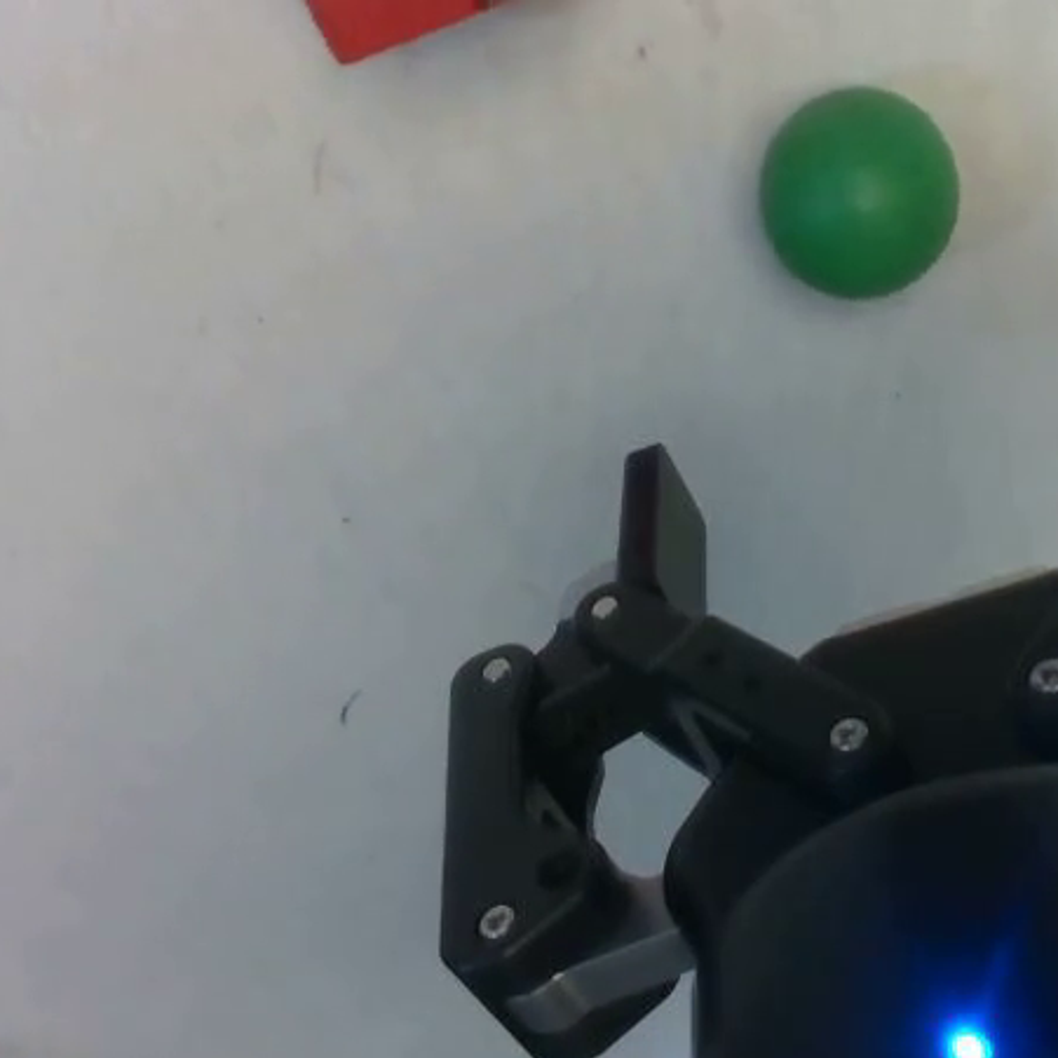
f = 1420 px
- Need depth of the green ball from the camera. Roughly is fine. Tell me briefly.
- Roughly 12 inches from the viewpoint.
